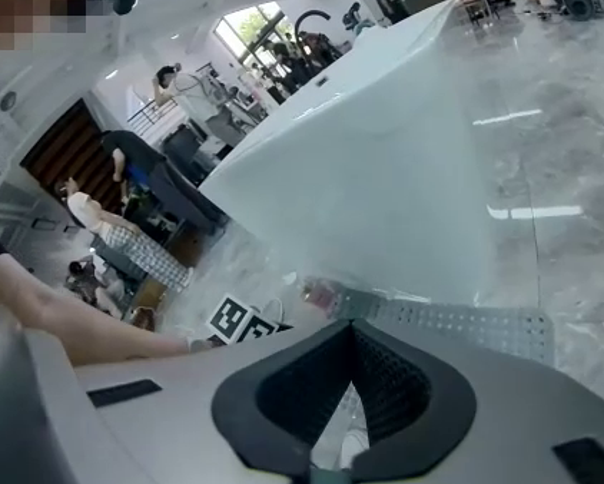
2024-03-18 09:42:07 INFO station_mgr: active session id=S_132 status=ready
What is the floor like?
The floor is shiny, grey and marbled, like polished stone tiles.

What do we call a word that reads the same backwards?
A word that reads the same backwards is called a palindrome.

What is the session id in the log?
The session id in the log is S_132.

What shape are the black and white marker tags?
The black and white marker tags are square.

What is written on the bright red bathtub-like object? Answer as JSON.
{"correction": "The large tub-like object is white, not red, and no writing can be made out on it."}

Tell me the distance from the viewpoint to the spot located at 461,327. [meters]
0.435 metres.

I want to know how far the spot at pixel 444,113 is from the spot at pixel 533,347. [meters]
0.528 metres.

